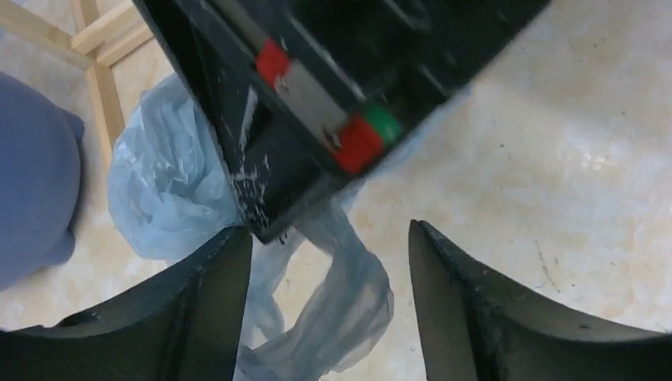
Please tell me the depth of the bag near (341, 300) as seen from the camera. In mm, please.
Maybe 161 mm.
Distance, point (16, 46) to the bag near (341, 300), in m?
Best guess: 0.544 m.
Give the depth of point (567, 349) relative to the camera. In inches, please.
2.1 in or so.
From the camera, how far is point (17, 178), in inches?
13.5 in or so.
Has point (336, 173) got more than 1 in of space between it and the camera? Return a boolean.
True
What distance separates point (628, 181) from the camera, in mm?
I'd estimate 268 mm.
